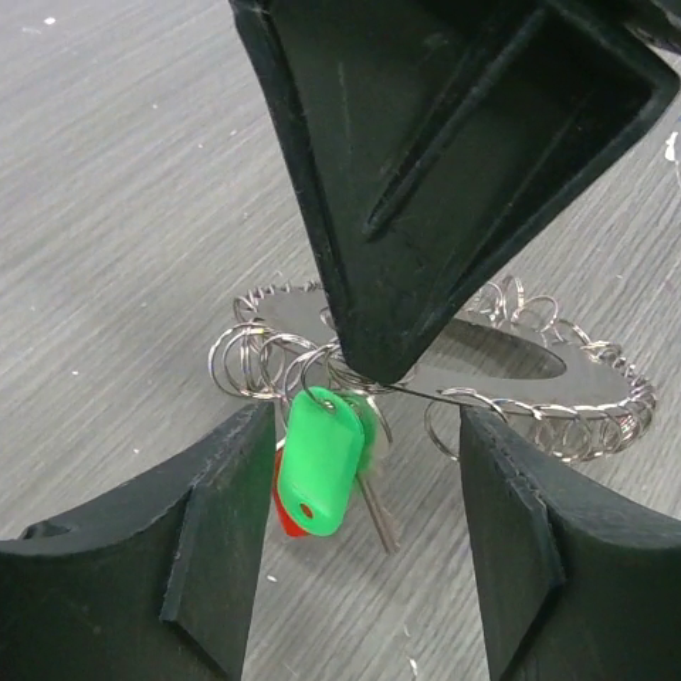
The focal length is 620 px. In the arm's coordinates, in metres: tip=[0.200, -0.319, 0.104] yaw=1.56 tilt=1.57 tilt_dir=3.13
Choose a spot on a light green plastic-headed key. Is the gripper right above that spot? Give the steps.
Light green plastic-headed key: at (325, 432)
Where the gripper would land: (367, 417)
Error right in the image ≈ -0.011 m
Error up in the image ≈ -0.001 m
Image right, in the arm's axes = (cos(yaw), sin(yaw)) = (cos(1.56), sin(1.56)) = (0.011, 1.000)
Image up, in the arm's axes = (-sin(yaw), cos(yaw)) = (-1.000, 0.011)
Move = error right × image right + error up × image up = -0.011 × (0.011, 1.000) + (-0.001) × (-1.000, 0.011) = (0.001, -0.011) m
New position = tip + move = (0.200, -0.319) + (0.001, -0.011) = (0.201, -0.330) m
Length of the move = √(0.001² + (-0.011)²) = 0.011 m
Lined up (within 0.02 m)? 0.011 < 0.02, so yes
